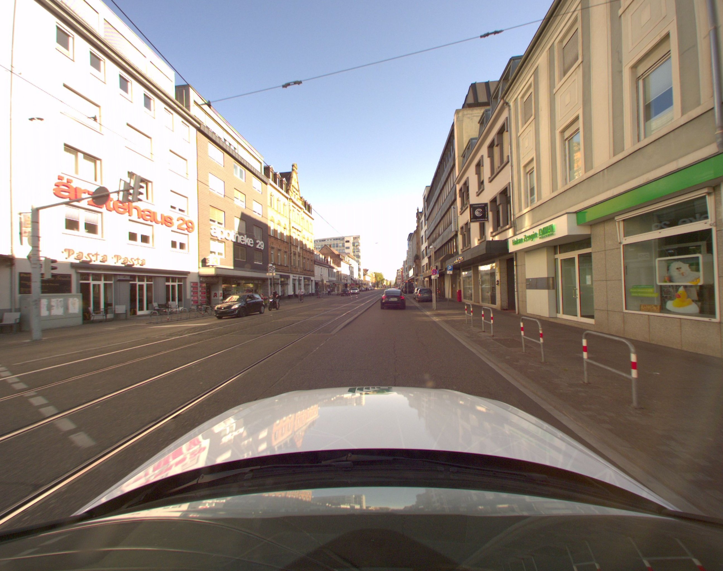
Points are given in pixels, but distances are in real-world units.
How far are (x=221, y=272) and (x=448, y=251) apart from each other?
23.5 metres

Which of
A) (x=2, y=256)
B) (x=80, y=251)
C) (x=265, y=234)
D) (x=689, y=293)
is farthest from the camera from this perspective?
(x=265, y=234)

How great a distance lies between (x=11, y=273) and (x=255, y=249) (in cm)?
2162

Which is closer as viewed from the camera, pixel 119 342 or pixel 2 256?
pixel 119 342

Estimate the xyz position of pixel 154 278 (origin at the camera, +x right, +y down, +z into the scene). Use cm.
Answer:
(-1510, -35, 1921)

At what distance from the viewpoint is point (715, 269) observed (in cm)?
521

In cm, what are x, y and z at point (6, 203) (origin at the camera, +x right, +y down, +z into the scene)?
(-1590, -349, 1196)

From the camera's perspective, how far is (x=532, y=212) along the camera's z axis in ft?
39.5

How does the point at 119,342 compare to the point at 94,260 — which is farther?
the point at 94,260

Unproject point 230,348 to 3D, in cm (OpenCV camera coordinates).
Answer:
(-365, 172, 727)

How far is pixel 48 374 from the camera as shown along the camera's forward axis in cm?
526

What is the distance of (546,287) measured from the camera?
11084 millimetres

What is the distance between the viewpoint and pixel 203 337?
9.26 metres

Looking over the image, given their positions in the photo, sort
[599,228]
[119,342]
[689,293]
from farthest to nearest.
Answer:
[119,342] > [599,228] > [689,293]

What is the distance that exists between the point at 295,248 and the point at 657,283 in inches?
1758

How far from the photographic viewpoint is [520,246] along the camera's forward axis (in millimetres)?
11702

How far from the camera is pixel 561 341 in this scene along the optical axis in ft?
23.7

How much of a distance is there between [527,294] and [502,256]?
340cm

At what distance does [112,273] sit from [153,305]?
11.2ft

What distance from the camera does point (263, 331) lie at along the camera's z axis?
32.8 feet

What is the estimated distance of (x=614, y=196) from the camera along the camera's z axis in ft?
22.9

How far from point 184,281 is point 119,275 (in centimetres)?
522

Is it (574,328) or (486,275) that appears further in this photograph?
(486,275)
